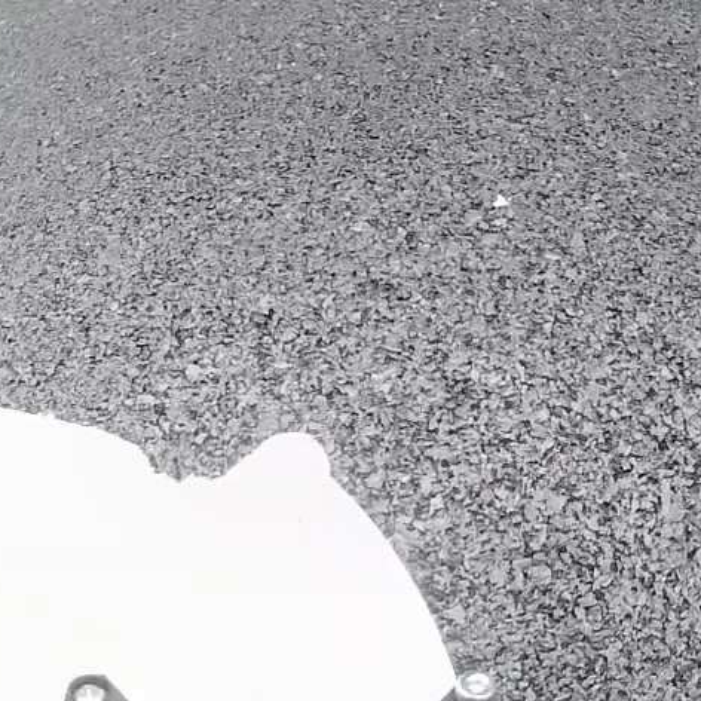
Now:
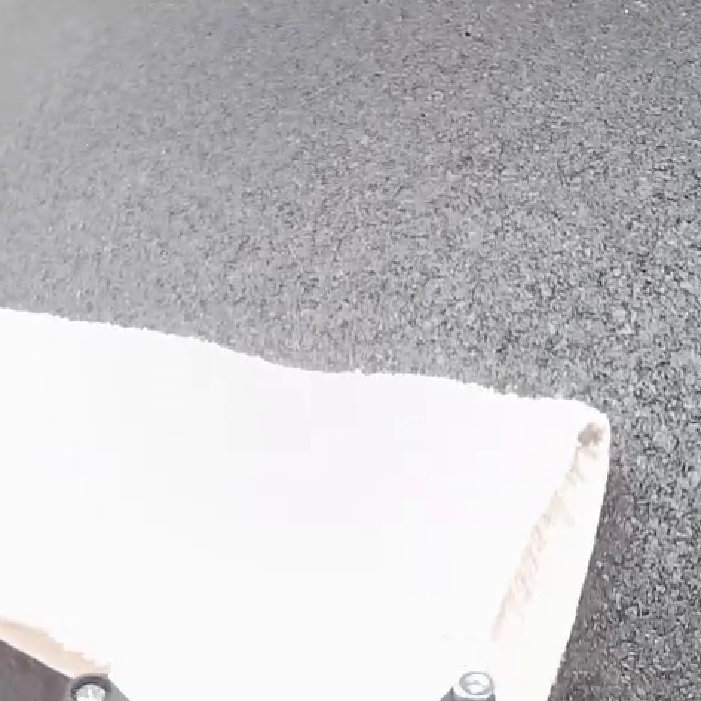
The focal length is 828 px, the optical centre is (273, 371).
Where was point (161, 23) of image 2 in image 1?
out of view
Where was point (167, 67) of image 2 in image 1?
out of view
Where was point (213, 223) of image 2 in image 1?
out of view
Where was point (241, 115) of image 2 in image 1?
out of view
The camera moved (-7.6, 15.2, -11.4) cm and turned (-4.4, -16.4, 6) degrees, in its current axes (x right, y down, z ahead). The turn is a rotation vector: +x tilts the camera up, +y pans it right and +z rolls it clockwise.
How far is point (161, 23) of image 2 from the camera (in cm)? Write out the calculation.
Match in image 1: out of view, so can't triangulate
Depth ≈ 36.5 cm
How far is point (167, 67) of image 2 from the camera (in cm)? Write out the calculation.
Match in image 1: out of view, so can't triangulate
Depth ≈ 34.1 cm
